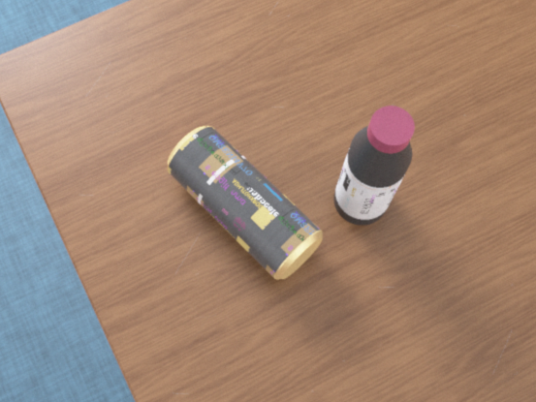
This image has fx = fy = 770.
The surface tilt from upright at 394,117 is 90°.
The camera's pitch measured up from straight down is 21°.
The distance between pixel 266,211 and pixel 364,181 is 0.08 m.
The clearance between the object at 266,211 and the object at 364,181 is 0.03 m.
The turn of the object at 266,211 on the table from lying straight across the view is 45°.
